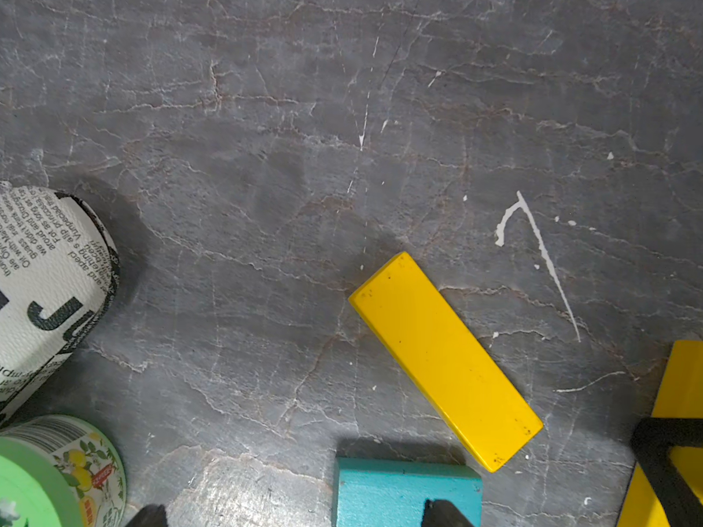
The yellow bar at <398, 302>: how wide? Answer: around 31 mm
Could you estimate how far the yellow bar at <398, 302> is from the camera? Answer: around 165 mm
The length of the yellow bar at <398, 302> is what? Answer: around 92 mm
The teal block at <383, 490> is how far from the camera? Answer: around 162 mm
